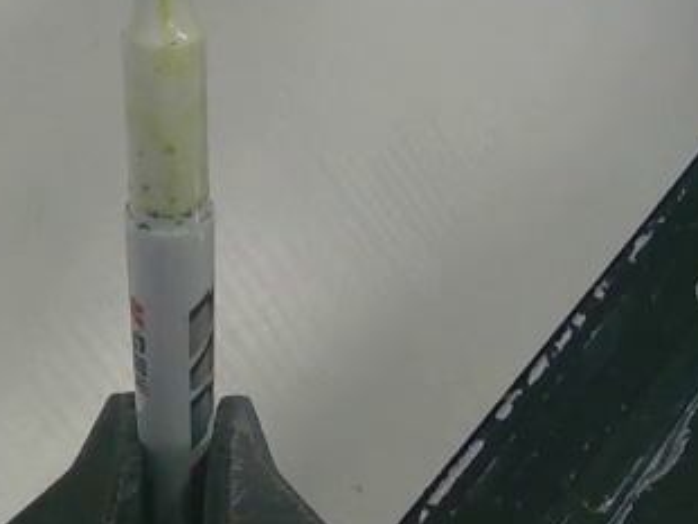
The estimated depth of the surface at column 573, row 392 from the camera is 317 millimeters.
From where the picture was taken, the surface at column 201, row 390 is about 107 millimeters away.
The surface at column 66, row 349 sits 213 millimeters from the camera.
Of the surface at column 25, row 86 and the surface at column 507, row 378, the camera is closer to the surface at column 25, row 86.
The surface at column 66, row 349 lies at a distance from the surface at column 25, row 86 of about 67 millimeters.
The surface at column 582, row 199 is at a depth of 327 millimeters.
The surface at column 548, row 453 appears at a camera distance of 308 millimeters.
